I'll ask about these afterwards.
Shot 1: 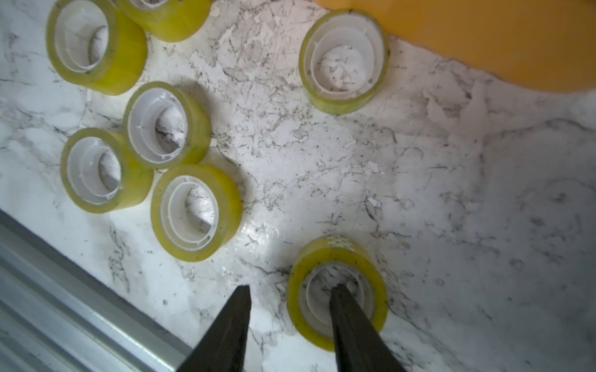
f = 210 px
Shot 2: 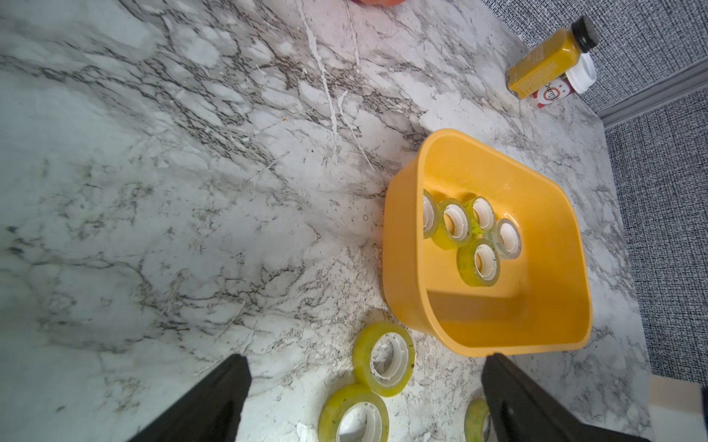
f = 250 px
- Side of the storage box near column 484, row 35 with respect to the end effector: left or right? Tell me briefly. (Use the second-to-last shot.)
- Looks like right.
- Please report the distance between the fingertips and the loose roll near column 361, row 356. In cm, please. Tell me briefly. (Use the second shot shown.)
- Estimated at 9.0cm.
